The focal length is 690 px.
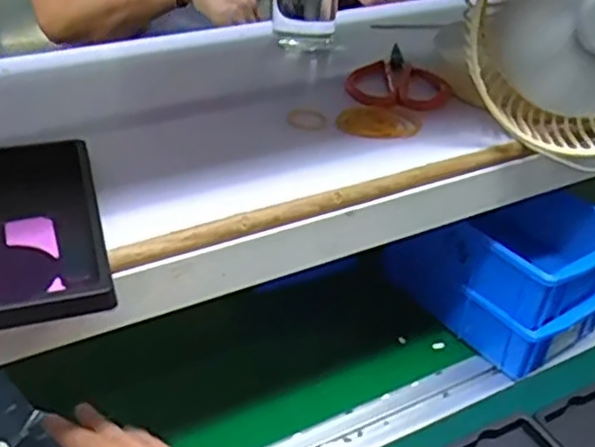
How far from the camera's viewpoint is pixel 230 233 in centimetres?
41.4

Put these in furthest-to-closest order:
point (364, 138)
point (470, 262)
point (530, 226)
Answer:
point (530, 226) → point (470, 262) → point (364, 138)

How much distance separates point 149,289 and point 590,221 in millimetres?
462

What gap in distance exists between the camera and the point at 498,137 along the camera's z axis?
513 millimetres

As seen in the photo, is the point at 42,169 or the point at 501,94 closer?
the point at 42,169

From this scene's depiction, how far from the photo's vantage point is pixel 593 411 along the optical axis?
589mm

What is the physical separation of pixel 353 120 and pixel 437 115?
0.225 ft

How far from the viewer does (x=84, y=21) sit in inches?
36.83

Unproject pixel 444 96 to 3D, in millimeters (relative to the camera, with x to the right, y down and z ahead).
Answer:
(117, -101, 554)

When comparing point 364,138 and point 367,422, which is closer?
point 364,138

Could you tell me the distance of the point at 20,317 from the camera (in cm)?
32.6

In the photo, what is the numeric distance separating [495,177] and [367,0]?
779mm

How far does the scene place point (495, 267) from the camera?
1.935 ft

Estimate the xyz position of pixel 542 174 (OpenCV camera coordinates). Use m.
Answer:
(0.191, -0.038, 0.540)

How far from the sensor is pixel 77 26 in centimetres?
93.9

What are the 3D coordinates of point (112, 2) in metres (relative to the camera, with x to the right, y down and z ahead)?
(-0.245, -0.292, 0.912)

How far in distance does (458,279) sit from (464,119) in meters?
0.175

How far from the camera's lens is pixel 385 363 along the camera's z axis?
2.168ft

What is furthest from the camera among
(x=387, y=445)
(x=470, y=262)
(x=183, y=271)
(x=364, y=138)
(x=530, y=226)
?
(x=530, y=226)

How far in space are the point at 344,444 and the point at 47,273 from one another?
30.6 centimetres

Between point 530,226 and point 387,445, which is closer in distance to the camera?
point 387,445

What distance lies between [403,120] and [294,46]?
6.41 inches

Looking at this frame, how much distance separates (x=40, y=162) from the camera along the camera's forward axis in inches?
16.99
